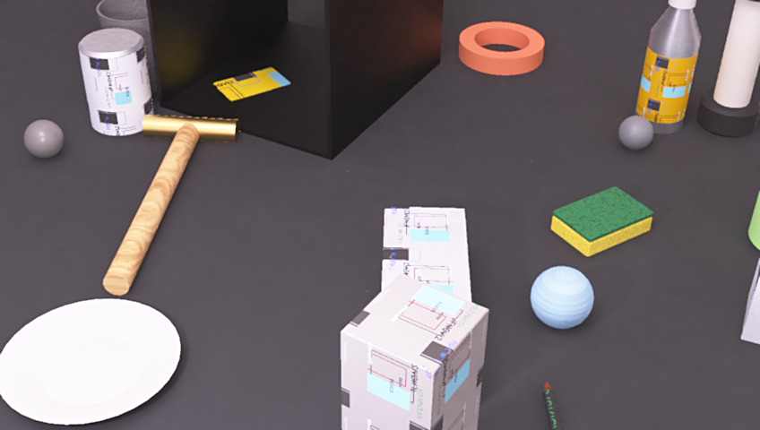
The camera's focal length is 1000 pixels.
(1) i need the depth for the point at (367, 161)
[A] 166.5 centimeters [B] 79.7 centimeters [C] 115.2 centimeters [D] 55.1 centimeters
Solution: C
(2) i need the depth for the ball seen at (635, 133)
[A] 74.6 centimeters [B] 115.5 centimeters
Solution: B
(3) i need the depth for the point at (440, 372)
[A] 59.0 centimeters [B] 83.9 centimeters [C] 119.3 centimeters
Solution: A
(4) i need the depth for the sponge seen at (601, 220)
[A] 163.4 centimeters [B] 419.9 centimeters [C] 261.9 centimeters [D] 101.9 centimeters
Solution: D
